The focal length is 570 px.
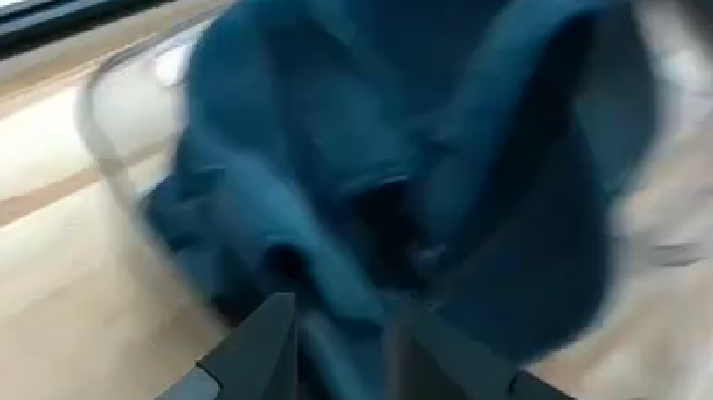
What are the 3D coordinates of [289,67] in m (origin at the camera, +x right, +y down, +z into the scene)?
(-0.029, -0.056, 0.243)

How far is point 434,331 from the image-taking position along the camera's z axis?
0.089 metres

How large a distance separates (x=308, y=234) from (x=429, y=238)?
74 mm

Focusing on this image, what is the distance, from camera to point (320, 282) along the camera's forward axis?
0.628 feet

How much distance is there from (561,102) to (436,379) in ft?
0.570

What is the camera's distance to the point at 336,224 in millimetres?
240

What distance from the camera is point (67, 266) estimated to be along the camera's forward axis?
0.925 feet

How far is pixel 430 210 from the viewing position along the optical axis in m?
0.246

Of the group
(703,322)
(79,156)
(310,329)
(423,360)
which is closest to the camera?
(423,360)

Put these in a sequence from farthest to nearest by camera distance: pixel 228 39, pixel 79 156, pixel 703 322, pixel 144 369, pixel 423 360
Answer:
1. pixel 703 322
2. pixel 79 156
3. pixel 144 369
4. pixel 228 39
5. pixel 423 360

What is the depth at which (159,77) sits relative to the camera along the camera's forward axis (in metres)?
0.355

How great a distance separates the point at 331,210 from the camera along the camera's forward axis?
239 mm

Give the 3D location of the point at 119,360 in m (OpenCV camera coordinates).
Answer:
(-0.119, 0.081, 0.271)

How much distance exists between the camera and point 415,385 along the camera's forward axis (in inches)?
3.44

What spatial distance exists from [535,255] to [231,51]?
0.151m

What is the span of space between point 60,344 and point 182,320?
0.061 metres

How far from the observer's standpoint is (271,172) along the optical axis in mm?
202

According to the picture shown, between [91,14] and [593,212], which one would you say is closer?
[593,212]

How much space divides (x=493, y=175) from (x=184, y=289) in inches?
6.73

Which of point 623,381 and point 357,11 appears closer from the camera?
point 357,11

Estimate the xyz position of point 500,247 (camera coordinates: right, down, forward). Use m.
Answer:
(0.061, 0.020, 0.247)

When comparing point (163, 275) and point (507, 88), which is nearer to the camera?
point (507, 88)
